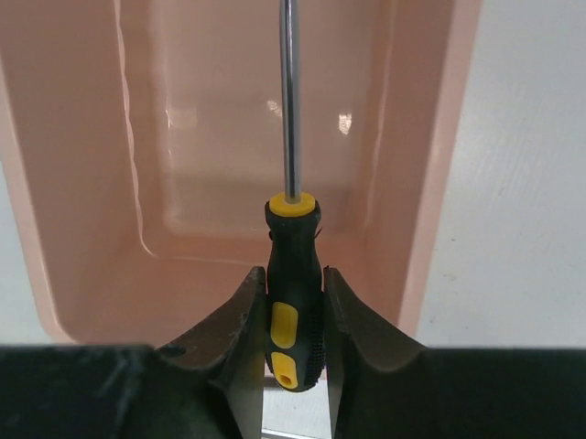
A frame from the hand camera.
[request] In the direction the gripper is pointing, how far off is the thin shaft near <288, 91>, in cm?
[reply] 2.4 cm
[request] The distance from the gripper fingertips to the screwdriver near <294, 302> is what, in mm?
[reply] 18 mm
